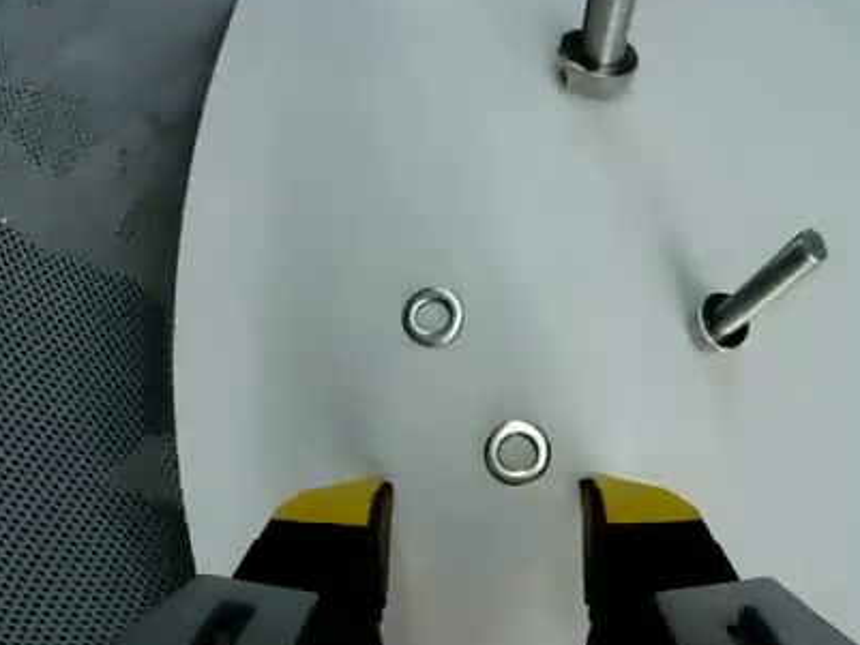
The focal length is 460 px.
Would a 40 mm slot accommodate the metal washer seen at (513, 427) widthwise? yes
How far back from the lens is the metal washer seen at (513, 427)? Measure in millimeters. 131
